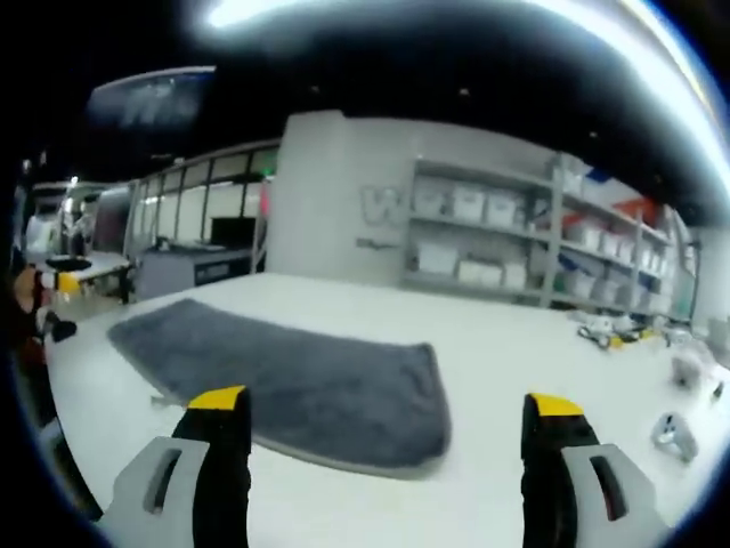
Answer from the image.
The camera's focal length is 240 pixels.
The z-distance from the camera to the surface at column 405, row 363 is 0.43 metres.
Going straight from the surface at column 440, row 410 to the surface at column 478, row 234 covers 2.62 metres.
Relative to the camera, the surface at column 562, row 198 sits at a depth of 2.00 metres.
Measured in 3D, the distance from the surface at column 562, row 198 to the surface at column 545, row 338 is 2.32 metres.
